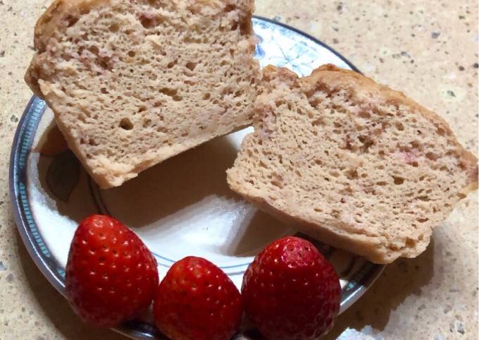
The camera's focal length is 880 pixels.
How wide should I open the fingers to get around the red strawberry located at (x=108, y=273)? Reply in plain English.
Best guess: 29 millimeters.

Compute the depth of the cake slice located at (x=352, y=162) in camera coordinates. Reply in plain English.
322 millimeters, roughly.

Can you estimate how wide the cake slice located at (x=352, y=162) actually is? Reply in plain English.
Close to 79 millimeters.

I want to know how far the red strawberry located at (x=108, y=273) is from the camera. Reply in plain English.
Looks like 283 millimeters.

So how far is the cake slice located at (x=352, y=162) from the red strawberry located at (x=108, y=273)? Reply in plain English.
Roughly 99 millimeters.

